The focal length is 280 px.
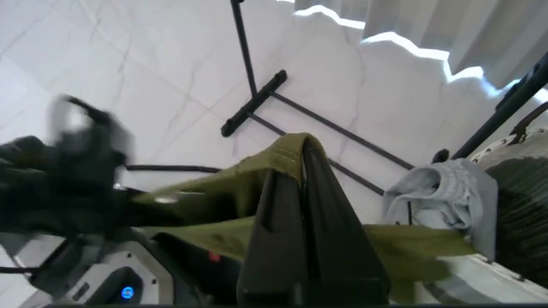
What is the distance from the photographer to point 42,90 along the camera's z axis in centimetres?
135.4

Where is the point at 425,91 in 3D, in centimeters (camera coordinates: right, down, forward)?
(64.4, -26.4, 114.3)

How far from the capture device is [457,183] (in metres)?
0.39

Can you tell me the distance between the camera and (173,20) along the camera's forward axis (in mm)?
1540

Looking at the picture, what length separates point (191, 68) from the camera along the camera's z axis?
1.33 meters

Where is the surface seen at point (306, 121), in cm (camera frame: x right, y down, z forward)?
(14.3, -13.4, 111.6)

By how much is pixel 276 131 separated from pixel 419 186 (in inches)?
27.16

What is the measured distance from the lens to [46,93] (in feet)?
4.38

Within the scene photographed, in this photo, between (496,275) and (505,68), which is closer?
(496,275)

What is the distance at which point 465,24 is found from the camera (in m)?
1.06

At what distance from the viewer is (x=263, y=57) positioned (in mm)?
1330

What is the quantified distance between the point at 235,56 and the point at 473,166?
1152mm

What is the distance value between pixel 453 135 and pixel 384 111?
26.4cm

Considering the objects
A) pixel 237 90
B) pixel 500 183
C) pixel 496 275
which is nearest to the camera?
pixel 496 275

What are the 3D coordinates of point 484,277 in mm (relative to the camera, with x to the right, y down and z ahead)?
(350, 203, 448)

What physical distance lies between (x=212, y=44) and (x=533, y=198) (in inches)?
54.62

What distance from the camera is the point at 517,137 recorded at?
0.50 meters

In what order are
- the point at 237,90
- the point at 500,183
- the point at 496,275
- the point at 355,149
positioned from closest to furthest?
the point at 496,275 < the point at 500,183 < the point at 355,149 < the point at 237,90

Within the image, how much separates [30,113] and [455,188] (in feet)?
5.48

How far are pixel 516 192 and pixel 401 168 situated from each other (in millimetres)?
318

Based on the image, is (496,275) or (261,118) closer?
(496,275)

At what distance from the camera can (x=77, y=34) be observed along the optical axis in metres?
1.56

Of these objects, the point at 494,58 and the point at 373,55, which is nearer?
the point at 494,58
